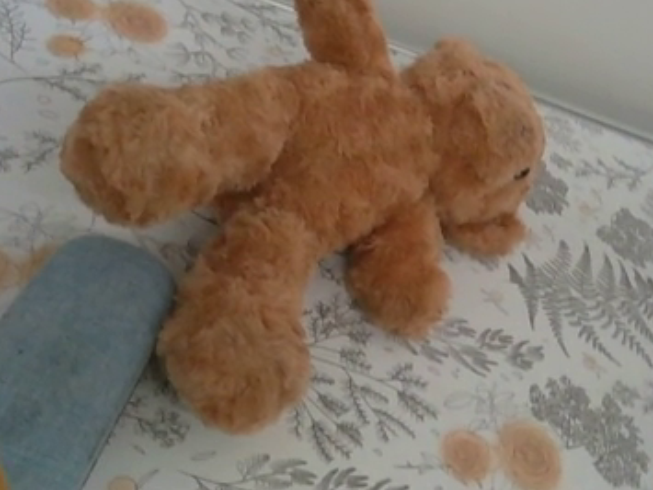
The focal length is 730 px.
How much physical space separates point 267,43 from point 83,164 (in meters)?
0.265

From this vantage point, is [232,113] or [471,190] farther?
[471,190]

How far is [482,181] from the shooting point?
0.419 metres

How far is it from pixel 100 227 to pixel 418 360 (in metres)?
0.187

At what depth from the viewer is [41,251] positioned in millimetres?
355

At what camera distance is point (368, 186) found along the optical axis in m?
0.383

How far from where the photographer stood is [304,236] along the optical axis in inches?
13.84

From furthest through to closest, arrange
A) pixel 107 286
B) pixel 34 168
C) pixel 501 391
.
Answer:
1. pixel 501 391
2. pixel 34 168
3. pixel 107 286

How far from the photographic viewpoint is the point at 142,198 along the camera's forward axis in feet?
0.939

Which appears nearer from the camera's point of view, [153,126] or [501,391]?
[153,126]

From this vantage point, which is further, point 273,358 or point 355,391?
point 355,391

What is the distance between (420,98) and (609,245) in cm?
22.6

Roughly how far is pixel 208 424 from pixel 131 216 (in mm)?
92

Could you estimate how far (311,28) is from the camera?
0.383 m

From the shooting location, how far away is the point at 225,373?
11.59 inches

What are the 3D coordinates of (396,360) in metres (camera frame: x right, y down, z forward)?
(0.039, 0.064, 0.403)

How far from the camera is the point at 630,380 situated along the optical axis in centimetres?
46.8

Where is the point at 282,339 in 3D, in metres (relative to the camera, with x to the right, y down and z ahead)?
(-0.018, 0.040, 0.306)

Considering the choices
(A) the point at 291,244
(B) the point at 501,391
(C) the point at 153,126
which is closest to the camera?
(C) the point at 153,126

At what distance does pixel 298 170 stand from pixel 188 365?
0.384 feet

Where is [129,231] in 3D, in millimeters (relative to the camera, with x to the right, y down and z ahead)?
(-103, -7, 382)

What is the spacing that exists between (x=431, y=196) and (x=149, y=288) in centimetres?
17.8

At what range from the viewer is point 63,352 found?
0.956 ft
